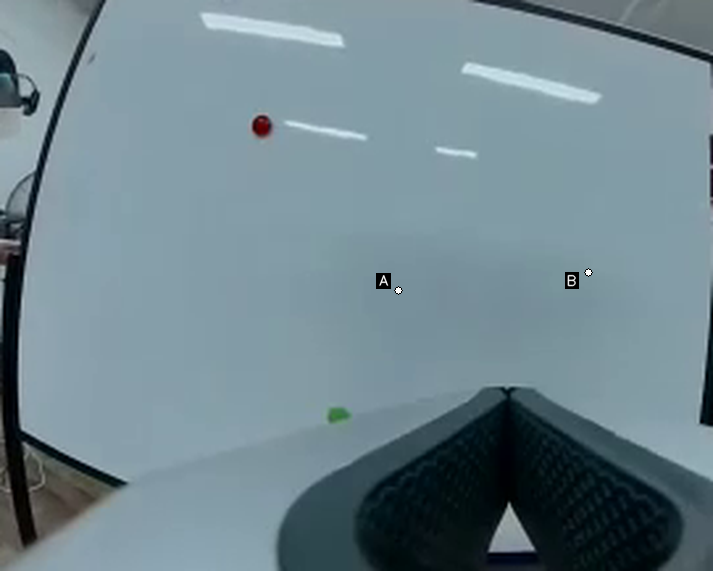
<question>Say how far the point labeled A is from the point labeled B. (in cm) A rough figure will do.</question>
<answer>They're about 28 centimeters apart.</answer>
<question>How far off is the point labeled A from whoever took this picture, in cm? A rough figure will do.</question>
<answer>I'd estimate 56 centimeters.</answer>
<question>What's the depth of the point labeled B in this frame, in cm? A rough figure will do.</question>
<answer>Roughly 51 centimeters from the viewpoint.</answer>
